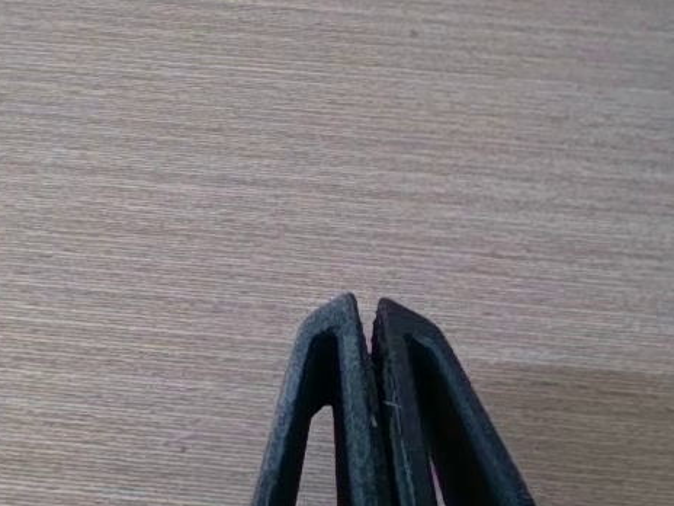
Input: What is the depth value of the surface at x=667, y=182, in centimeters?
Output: 16.9 cm
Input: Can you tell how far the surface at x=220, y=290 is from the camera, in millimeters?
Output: 149 mm
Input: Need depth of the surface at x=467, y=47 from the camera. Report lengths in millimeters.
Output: 189 mm
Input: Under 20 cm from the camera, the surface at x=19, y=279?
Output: yes
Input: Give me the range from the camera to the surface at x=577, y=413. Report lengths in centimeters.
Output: 13.8 cm
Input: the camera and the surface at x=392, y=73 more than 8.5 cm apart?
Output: yes
